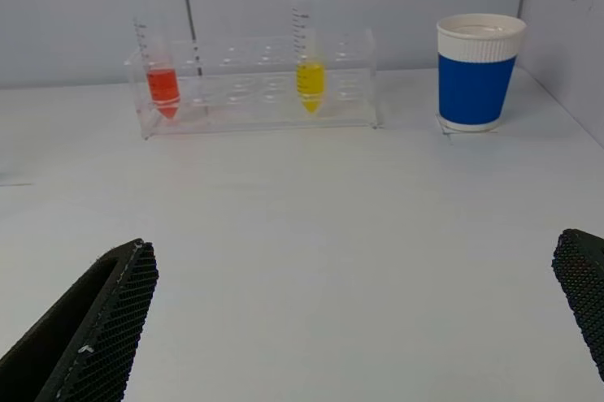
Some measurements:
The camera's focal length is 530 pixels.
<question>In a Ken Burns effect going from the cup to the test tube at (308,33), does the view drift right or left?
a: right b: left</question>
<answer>b</answer>
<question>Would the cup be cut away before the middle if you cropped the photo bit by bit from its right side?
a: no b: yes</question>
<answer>b</answer>
